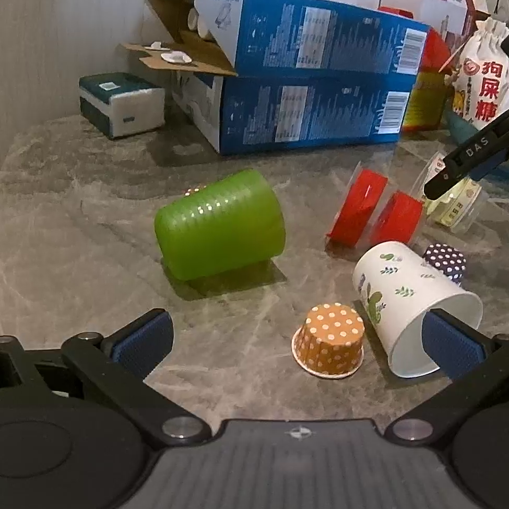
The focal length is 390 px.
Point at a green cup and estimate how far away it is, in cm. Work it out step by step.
Pixel: (221, 232)
Edges: (159, 247), (280, 207)
Apparent span = √((280 − 159)² + (247 − 207)²) = 127 px
Physical span ≈ 9.2 cm
Distance from the camera = focal length × physical span ÷ apparent span = 390 × 9.2 ÷ 127 = 28.3 cm
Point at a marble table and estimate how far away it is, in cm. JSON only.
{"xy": [78, 213], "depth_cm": 33.5}
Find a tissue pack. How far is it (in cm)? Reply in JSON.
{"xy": [122, 104], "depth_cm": 46.1}
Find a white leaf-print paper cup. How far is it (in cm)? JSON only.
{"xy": [412, 307], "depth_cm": 21.5}
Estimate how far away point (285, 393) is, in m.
0.221
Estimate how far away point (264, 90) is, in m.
0.449
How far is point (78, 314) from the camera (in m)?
0.239
